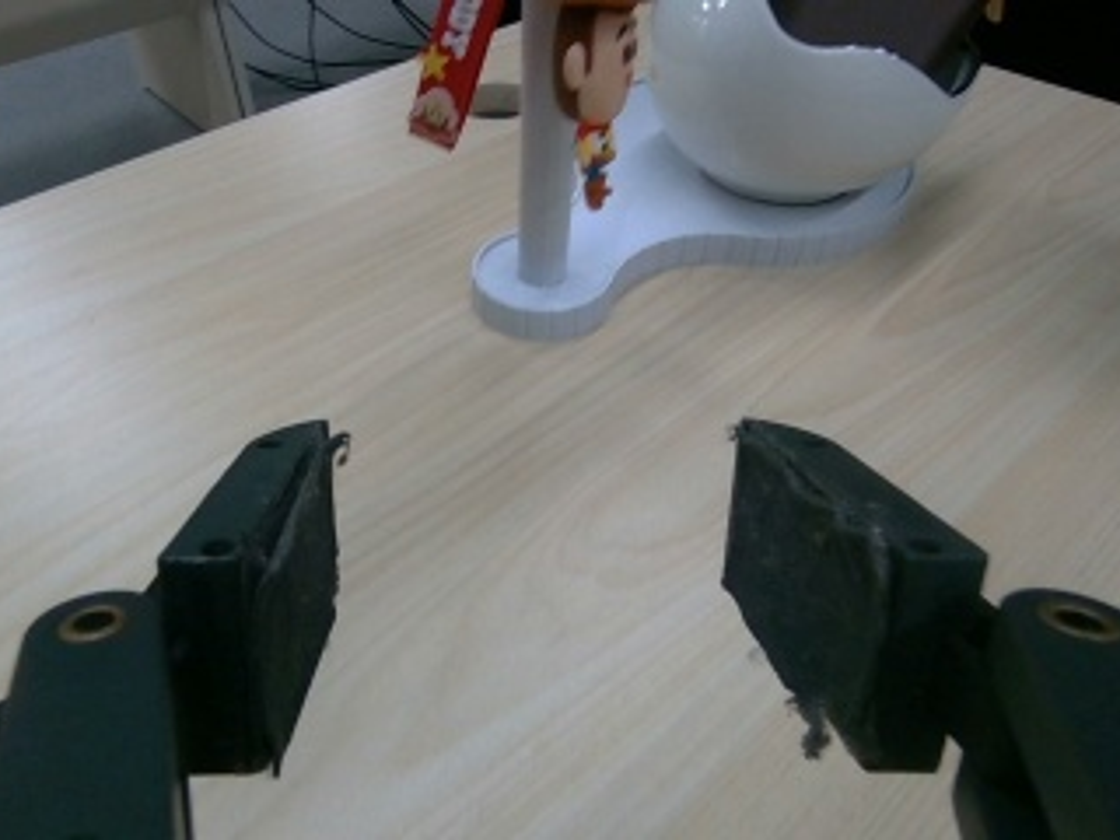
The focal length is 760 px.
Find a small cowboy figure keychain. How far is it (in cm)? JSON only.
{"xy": [582, 89], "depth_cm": 23.9}
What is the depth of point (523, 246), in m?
0.30
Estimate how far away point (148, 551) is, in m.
0.24
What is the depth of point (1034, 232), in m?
0.34
